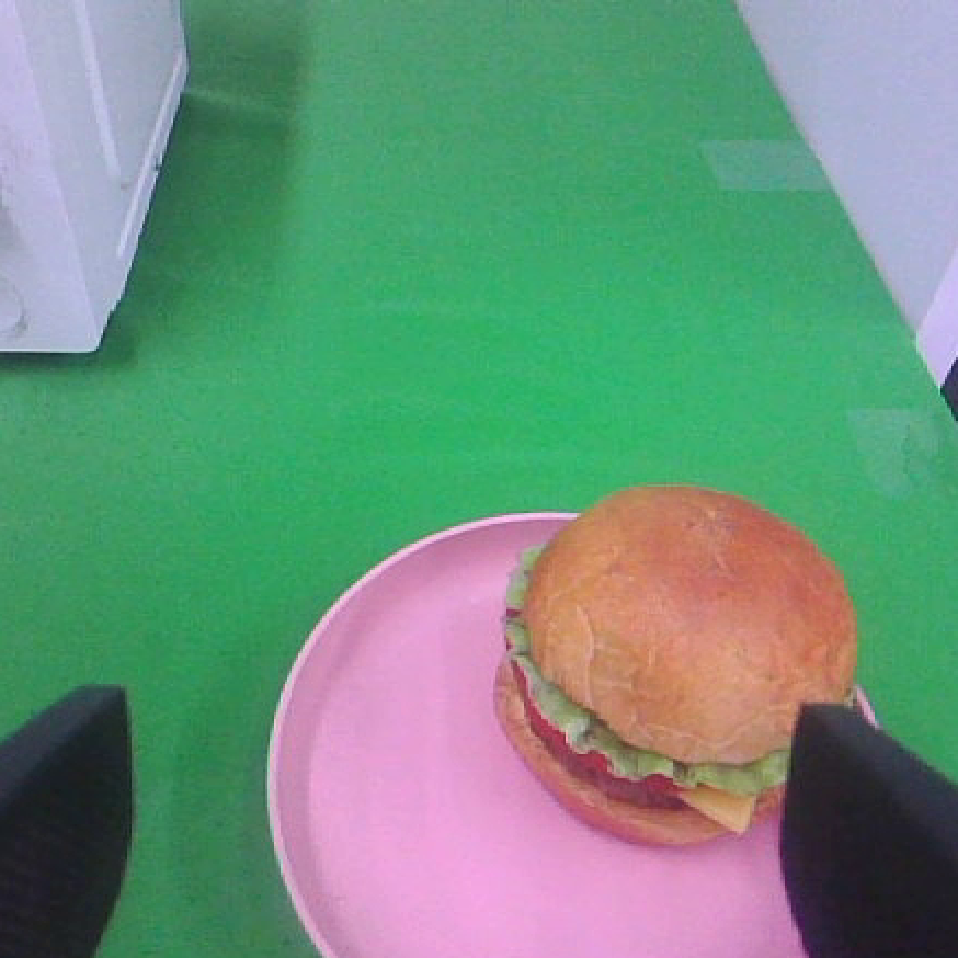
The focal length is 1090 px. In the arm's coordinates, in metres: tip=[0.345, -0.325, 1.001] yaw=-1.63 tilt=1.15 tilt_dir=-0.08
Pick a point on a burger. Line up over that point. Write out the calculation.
Burger: pixel (680, 660)
Where the gripper would land: below the picture
Gap right in the picture ~ 0.074 m
Gap up in the picture ~ 0.129 m
Picture right, in the arm's axes = (cos(yaw), sin(yaw)) = (cos(-1.63), sin(-1.63)) = (-0.059, -0.998)
Picture up, in the arm's axes = (-sin(yaw), cos(yaw)) = (0.998, -0.059)
Move = gap right * picture right + gap up * picture up = 0.074 * (-0.059, -0.998) + 0.129 * (0.998, -0.059) = (0.124, -0.081) m
New position = tip + move = (0.345, -0.325) + (0.124, -0.081) = (0.469, -0.406) m
Length of the move = sqrt(0.124**2 + (-0.081)**2) = 0.148 m
Lined up already (within 0.02 m)? 0.148 >= 0.02, so no
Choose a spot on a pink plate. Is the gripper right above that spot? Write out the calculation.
Pink plate: pixel (430, 880)
Where the gripper would land: below the picture
Gap right in the picture ~ 0.004 m
Gap up in the picture ~ 0.101 m
Picture right, in the arm's axes = (cos(yaw), sin(yaw)) = (cos(-1.63), sin(-1.63)) = (-0.059, -0.998)
Picture up, in the arm's axes = (-sin(yaw), cos(yaw)) = (0.998, -0.059)
Move = gap right * picture right + gap up * picture up = 0.004 * (-0.059, -0.998) + 0.101 * (0.998, -0.059) = (0.101, -0.010) m
New position = tip + move = (0.345, -0.325) + (0.101, -0.010) = (0.446, -0.335) m
Length of the move = sqrt(0.101**2 + (-0.010)**2) = 0.101 m
Lined up (within 0.02 m)? 0.101 >= 0.02, so no
